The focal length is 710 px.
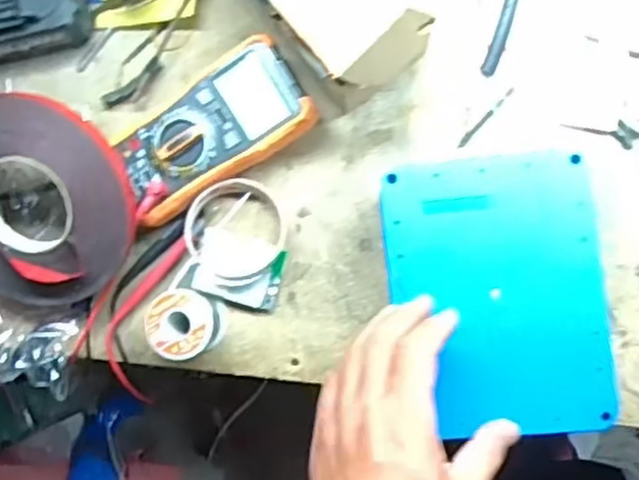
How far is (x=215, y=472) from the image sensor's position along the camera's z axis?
4.253 ft

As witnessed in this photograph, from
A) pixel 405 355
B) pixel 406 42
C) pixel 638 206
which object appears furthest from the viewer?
pixel 638 206

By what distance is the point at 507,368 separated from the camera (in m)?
0.492

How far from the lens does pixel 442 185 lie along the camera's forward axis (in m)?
0.508

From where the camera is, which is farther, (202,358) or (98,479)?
(98,479)

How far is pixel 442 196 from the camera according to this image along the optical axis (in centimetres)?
50.8

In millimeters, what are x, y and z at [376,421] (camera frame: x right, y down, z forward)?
(33, 104, 406)

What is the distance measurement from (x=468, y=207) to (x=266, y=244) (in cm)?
17.4

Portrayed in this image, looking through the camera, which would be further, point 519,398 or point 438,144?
point 438,144

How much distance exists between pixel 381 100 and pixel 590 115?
16.7 centimetres

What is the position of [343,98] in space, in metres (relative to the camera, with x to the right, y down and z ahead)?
(0.020, -0.119, 0.595)

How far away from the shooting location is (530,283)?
1.629 ft

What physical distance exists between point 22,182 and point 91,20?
0.503ft

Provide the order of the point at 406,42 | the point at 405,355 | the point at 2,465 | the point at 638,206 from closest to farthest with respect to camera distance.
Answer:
the point at 405,355, the point at 406,42, the point at 638,206, the point at 2,465

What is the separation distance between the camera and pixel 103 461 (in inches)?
49.69

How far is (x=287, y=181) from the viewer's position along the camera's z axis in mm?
598

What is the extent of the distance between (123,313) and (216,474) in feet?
2.587

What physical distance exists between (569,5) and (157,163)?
1.164 ft

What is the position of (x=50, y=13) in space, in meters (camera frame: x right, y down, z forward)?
(-0.217, -0.183, 0.570)

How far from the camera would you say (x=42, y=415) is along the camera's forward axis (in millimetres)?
1254

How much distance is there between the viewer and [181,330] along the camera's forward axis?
554 mm

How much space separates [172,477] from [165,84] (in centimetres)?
89.7

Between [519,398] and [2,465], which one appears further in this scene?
[2,465]
